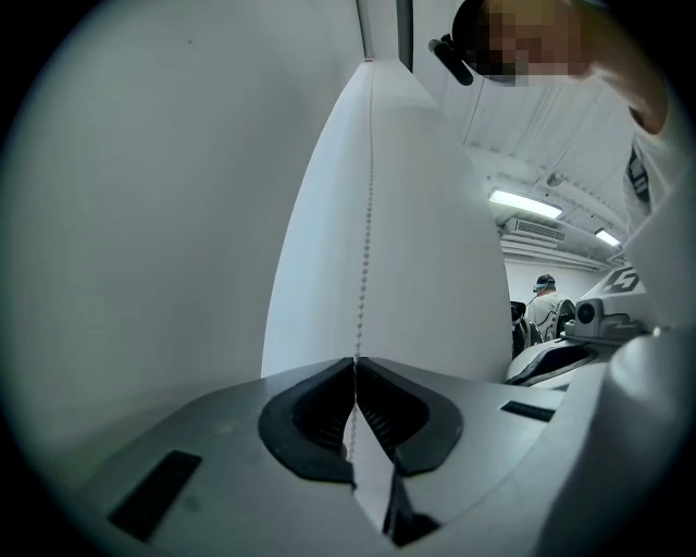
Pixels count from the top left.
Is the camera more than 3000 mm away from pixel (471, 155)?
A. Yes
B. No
B
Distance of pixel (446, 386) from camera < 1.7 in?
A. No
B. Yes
A
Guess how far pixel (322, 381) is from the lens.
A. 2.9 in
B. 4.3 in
A
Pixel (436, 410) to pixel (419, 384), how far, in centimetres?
1.8 cm.
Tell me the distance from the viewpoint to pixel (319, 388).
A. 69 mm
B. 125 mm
A
